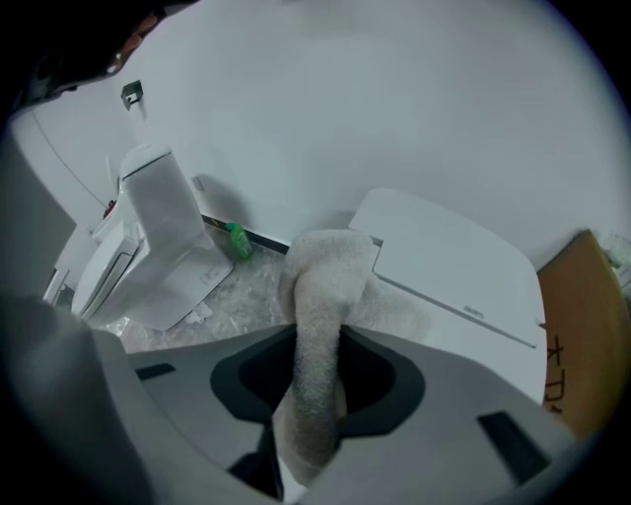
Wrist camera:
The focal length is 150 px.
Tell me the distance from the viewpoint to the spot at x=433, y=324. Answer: The camera is 11.5 centimeters from the spot at x=433, y=324.
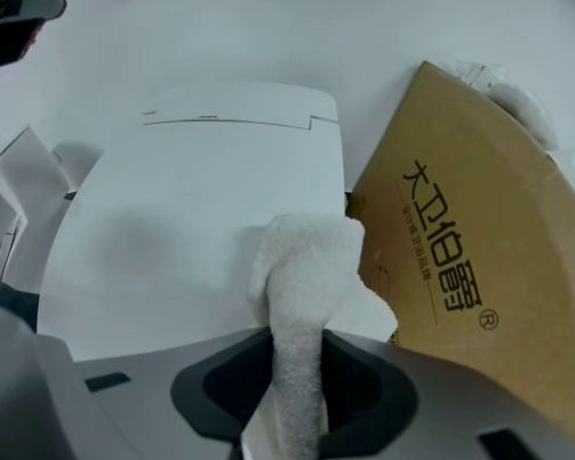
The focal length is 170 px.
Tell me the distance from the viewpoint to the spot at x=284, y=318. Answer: The camera is 9.4 centimeters from the spot at x=284, y=318.
